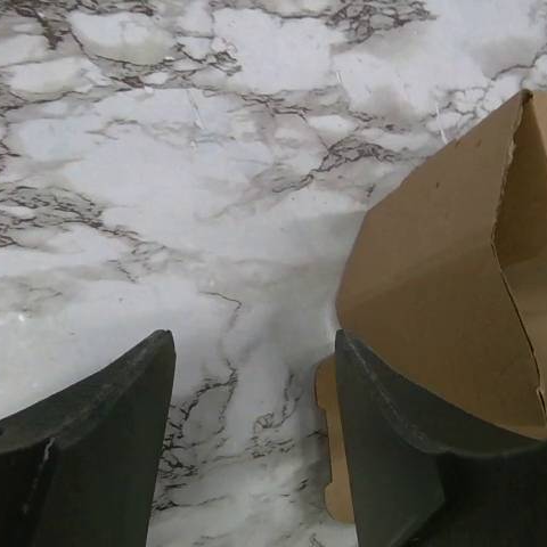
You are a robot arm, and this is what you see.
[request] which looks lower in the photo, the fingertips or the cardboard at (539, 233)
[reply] the fingertips
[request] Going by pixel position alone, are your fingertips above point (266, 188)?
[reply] no
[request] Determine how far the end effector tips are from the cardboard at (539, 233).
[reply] 8.9 centimetres
